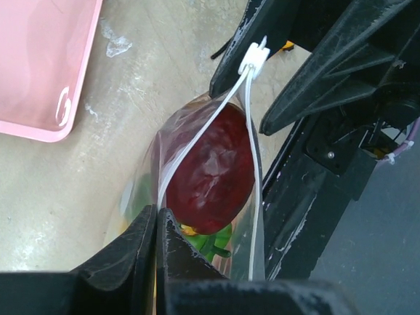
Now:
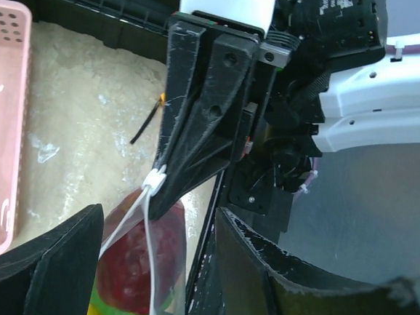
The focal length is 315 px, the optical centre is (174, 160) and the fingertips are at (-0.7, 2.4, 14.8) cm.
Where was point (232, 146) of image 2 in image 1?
[391, 64]
